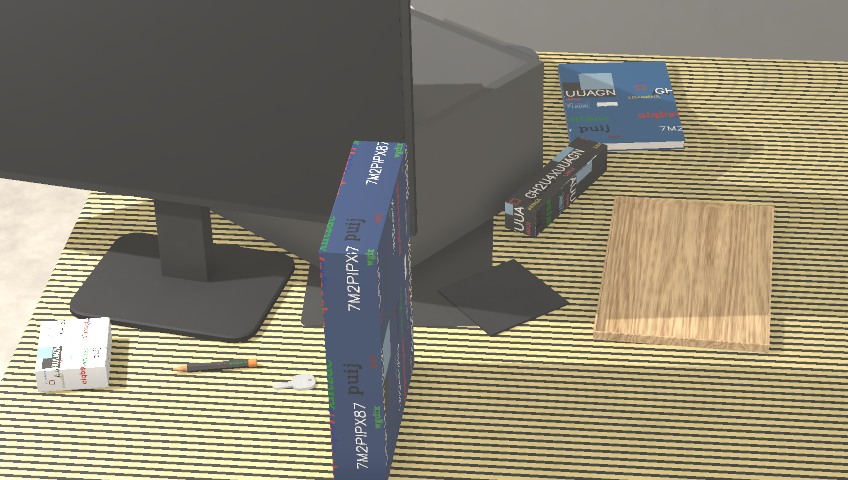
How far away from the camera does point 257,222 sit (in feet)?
7.62

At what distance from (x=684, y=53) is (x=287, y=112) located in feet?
2.76

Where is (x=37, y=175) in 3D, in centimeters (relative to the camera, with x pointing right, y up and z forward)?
(-42.8, 7.1, 221.1)

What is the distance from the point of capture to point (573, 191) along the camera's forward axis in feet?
7.77

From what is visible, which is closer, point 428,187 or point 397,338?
point 397,338

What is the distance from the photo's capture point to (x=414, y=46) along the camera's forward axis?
2.44 metres

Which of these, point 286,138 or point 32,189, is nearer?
point 286,138

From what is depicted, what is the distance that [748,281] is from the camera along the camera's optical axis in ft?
7.30

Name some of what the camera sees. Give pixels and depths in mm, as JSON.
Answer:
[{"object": "tray", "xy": [687, 274], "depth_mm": 2241}, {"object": "pencil", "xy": [217, 365], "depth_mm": 2113}]

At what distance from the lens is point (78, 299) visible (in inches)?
87.26

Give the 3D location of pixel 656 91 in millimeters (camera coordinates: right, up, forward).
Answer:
(299, 191, 2572)

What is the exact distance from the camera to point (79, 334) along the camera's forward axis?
2.13 metres

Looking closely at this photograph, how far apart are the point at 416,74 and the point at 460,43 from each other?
0.331ft

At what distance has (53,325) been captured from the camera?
7.034ft

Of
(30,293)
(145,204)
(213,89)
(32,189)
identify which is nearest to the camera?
(213,89)

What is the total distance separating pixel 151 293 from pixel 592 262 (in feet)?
1.64

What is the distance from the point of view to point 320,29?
6.572ft

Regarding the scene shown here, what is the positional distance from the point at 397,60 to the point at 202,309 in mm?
389
